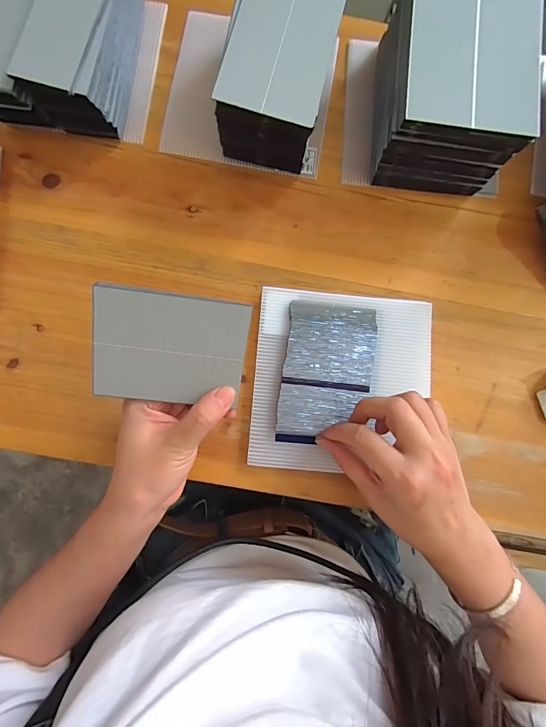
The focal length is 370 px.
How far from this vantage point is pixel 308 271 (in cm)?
35.2

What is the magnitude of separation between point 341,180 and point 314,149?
1.61 inches

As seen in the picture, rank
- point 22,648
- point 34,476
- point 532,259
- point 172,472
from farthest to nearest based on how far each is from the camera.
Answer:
point 34,476, point 532,259, point 22,648, point 172,472

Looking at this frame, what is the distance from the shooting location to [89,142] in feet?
1.11

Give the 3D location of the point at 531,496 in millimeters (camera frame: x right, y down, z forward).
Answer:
(236, 120, 351)

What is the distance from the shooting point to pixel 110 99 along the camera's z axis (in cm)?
30.9

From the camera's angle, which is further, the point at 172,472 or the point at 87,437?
the point at 87,437

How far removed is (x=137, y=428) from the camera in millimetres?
260

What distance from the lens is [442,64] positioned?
0.949 ft

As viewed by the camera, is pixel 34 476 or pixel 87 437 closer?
pixel 87 437

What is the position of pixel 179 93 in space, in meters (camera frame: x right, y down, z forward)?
(-0.094, -0.272, 0.345)

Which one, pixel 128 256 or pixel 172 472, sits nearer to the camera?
pixel 172 472

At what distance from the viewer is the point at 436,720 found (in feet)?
0.70

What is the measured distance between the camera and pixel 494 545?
0.959ft

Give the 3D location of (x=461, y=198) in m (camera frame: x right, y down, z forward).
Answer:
(0.193, -0.170, 0.368)

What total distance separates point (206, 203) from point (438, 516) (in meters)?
0.33

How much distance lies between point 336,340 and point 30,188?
0.32 meters

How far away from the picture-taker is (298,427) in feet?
1.06

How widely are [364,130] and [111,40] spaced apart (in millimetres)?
247

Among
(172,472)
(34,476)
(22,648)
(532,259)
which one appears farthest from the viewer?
(34,476)

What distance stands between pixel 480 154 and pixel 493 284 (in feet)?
0.40

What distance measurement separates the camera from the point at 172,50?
0.35 m

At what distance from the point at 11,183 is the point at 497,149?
439mm
